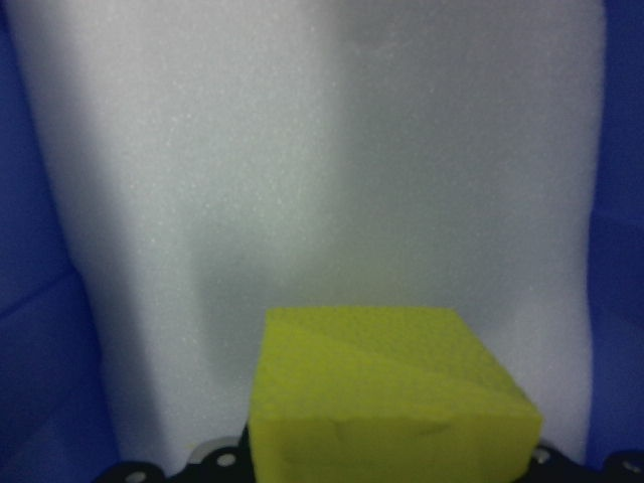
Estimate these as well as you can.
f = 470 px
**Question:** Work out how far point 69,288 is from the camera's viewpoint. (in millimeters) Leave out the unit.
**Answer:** 143

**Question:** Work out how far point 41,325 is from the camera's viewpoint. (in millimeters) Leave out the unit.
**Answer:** 129

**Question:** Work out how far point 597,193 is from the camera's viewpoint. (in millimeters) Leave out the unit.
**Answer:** 147

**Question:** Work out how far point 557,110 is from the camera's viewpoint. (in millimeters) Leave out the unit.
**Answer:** 141

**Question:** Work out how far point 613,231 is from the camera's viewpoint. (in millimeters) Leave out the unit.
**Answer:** 141

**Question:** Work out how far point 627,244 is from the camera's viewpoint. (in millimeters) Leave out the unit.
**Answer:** 136

